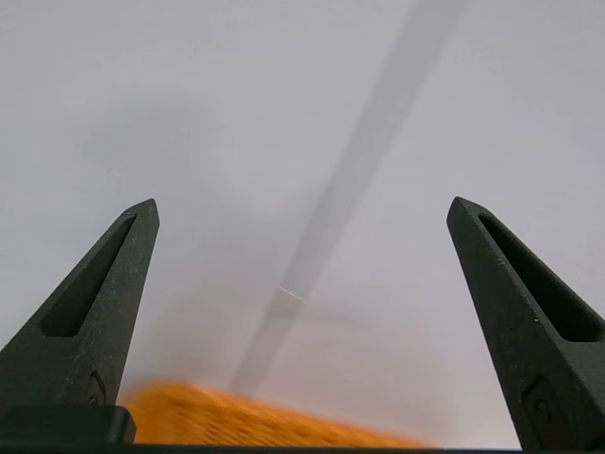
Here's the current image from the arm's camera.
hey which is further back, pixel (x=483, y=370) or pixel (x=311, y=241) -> pixel (x=483, y=370)
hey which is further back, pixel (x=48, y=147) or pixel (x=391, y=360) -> pixel (x=391, y=360)
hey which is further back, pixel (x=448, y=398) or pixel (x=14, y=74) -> pixel (x=448, y=398)
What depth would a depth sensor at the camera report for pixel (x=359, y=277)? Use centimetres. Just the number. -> 29.7
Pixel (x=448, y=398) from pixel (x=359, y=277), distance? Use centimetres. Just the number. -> 14.1
